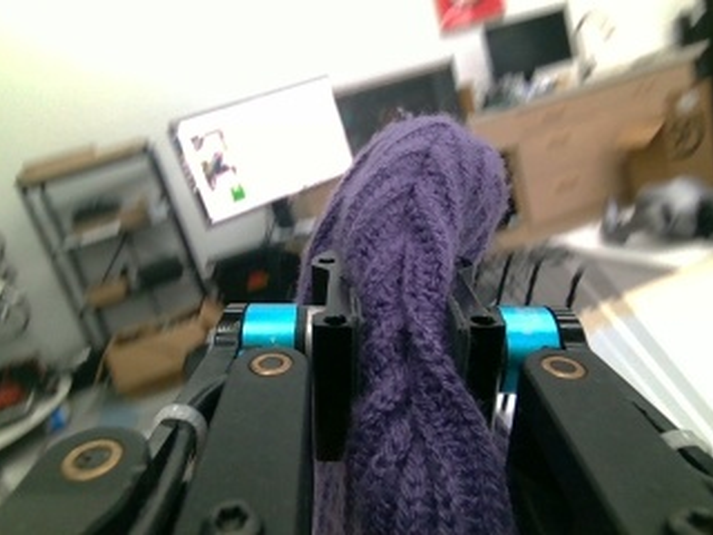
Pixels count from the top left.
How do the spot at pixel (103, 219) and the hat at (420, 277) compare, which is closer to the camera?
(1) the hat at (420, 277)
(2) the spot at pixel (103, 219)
1
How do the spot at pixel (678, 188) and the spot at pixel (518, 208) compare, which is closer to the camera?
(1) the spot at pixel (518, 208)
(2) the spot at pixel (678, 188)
2
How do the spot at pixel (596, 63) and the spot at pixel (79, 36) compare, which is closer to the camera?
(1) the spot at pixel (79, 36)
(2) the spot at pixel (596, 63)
1
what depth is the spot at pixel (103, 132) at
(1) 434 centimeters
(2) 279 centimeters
2
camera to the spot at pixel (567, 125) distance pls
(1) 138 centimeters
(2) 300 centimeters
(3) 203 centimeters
2
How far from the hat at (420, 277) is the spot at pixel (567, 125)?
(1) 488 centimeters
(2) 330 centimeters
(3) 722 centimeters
2
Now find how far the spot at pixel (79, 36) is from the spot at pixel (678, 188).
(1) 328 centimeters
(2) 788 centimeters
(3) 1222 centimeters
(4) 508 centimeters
1
